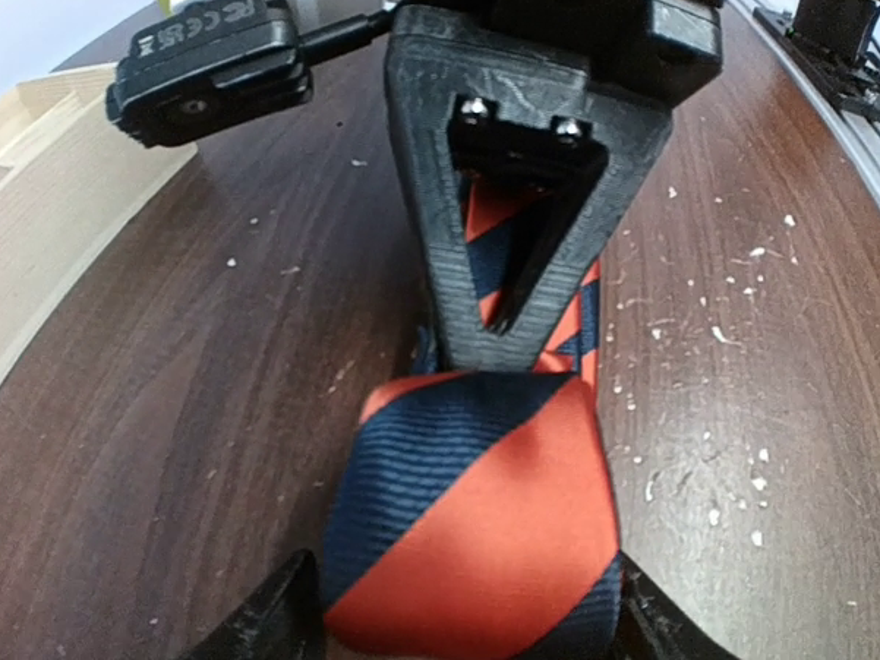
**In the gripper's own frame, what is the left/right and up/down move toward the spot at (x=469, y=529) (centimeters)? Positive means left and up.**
[-0.1, 3.7]

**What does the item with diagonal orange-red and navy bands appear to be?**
It appears to be a piece of striped fabric, resembling a necktie.

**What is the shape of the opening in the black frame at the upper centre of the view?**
The opening is roughly triangular, narrowing towards the bottom.

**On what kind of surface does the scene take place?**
The scene takes place on a dark brown surface with a wood-grain appearance, scattered with small pale flecks.

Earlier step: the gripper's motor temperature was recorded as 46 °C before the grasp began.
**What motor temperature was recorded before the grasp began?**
The recorded motor temperature was 46 °C.

